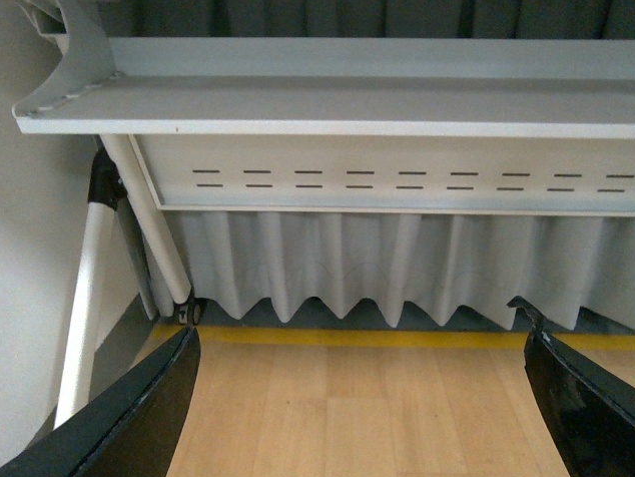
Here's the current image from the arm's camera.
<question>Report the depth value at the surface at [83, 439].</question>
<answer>about 6.3 centimeters</answer>
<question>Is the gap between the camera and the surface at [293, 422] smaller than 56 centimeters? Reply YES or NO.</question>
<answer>NO</answer>
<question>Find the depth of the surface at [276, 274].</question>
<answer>about 82.1 centimeters</answer>
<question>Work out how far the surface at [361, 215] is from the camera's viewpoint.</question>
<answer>about 77.3 centimeters</answer>
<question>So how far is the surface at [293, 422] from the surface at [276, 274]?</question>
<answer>about 28.3 centimeters</answer>
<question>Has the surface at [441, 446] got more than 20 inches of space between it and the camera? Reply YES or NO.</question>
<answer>YES</answer>
